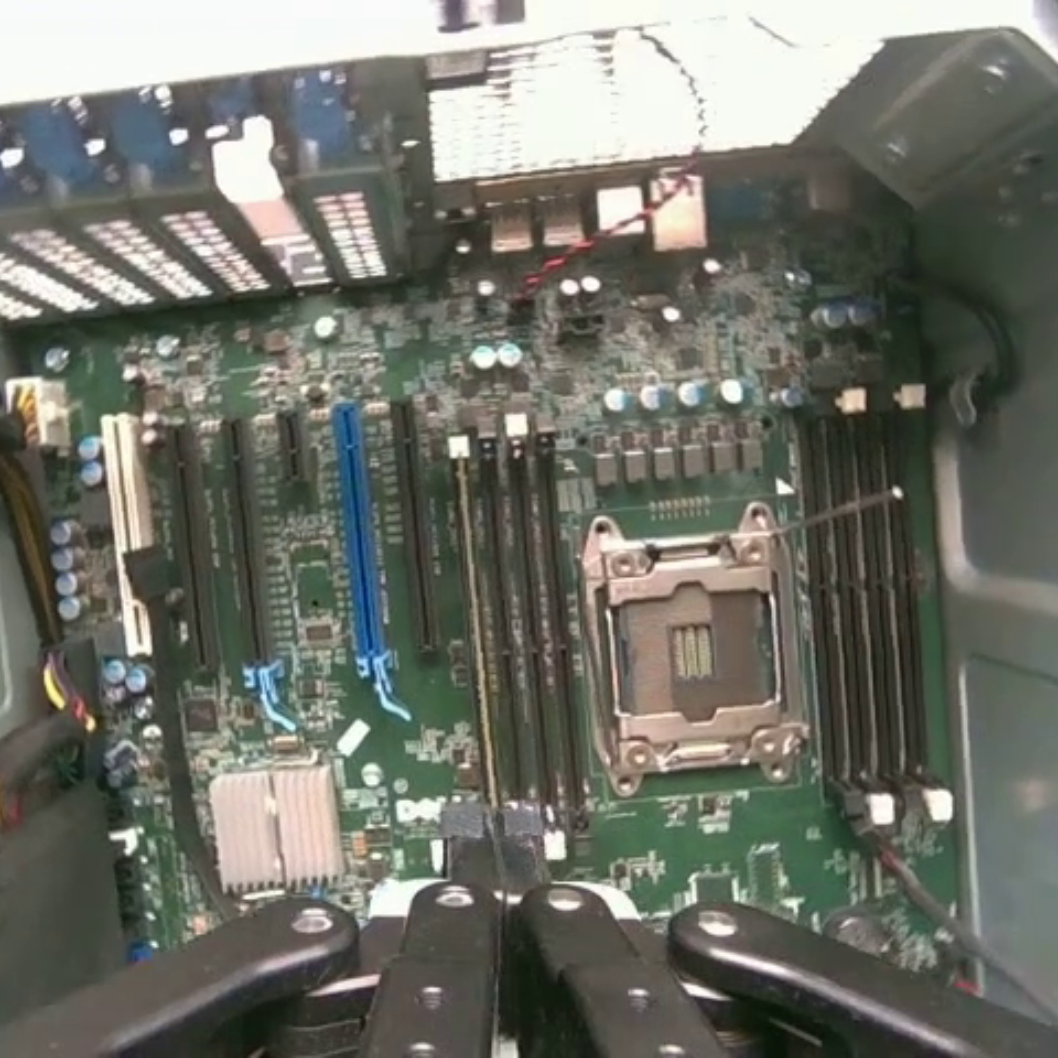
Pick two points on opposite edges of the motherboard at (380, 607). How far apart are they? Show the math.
Actual span: about 31.6 cm
Edge pixels: (72, 630), (933, 567)
Span in the image = sqrt((933 - 72)^2 + (630 - 567)^2) = 863 px
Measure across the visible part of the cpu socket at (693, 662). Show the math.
Actual span: about 8.4 cm
Edge pixels: (683, 538), (703, 768)
Span in the image = sqrt((703 - 683)^2 + (768 - 538)^2) = 231 px
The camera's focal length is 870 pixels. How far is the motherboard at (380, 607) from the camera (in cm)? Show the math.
Distance from the camera = focal length * actual span / span in the image = 870 * 31.6 / 863 = 31.9 cm
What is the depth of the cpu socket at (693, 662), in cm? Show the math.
Distance from the camera = focal length * actual span / span in the image = 870 * 8.4 / 231 = 31.6 cm
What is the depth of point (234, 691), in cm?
32.2
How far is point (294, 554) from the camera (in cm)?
31.9
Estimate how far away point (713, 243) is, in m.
0.308
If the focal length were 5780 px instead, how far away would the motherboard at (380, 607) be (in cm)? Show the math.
Distance from the camera = focal length * actual span / span in the image = 5780 * 31.6 / 863 = 211.6 cm
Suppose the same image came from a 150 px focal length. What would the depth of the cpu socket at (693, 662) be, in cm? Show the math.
Distance from the camera = focal length * actual span / span in the image = 150 * 8.4 / 231 = 5.5 cm
